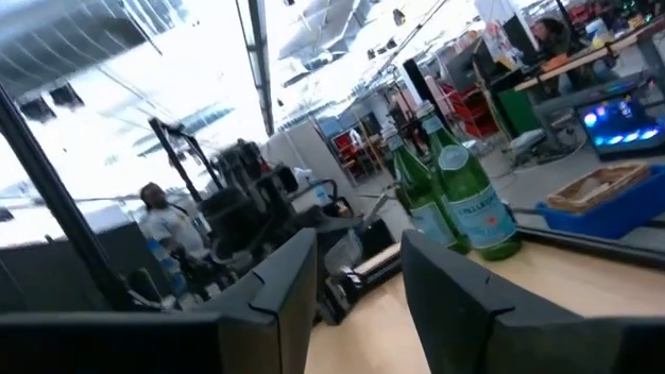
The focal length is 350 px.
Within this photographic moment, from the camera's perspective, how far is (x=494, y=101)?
5.154 metres

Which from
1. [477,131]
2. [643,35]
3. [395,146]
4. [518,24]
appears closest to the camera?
[395,146]

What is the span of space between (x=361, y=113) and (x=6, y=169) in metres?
5.003

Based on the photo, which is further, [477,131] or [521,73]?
[477,131]

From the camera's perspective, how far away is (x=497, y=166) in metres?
4.897

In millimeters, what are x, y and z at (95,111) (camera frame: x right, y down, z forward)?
(-3078, -985, 4413)

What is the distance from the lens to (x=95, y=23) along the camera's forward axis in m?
3.017

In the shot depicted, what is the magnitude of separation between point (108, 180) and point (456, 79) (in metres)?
5.597

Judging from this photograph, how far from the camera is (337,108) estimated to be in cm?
629.9

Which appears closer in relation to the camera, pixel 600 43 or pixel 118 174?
pixel 600 43

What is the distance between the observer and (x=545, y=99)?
4.469 metres

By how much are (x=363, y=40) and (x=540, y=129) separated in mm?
3389

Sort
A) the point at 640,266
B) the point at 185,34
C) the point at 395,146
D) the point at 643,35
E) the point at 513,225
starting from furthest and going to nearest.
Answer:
the point at 185,34
the point at 643,35
the point at 395,146
the point at 513,225
the point at 640,266

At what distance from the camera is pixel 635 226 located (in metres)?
2.224

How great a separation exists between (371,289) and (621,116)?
385.8 centimetres

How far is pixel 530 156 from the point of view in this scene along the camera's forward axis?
4625 millimetres

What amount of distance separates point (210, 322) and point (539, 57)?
5.430 m

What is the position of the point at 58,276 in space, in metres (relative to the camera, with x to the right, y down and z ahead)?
(-2.185, 0.717, 2.712)

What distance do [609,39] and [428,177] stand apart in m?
3.791

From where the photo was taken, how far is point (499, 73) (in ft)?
16.545

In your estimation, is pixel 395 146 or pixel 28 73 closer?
pixel 395 146

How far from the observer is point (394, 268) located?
0.785m

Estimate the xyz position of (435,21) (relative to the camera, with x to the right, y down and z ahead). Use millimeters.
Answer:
(1864, -3002, 6227)
